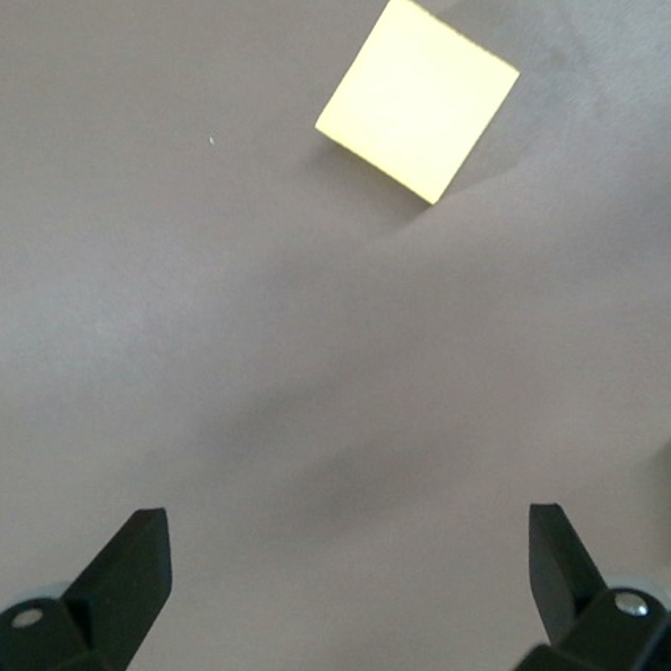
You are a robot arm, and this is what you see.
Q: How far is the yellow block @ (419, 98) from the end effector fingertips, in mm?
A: I estimate 165mm.
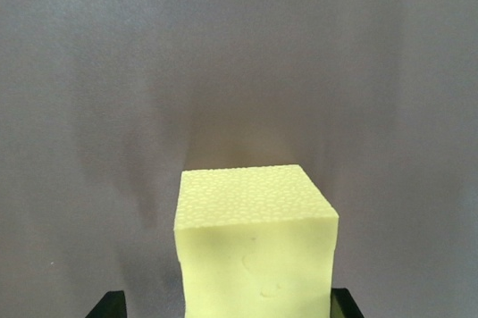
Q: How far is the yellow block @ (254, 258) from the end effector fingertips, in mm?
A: I estimate 49mm.
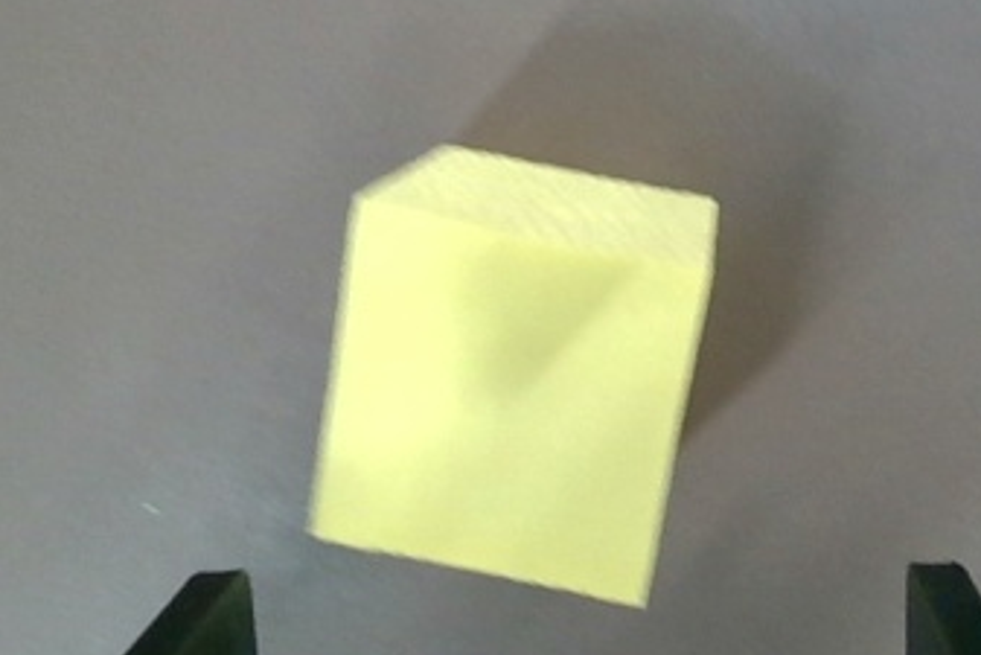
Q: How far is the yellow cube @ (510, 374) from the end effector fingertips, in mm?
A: I estimate 41mm.
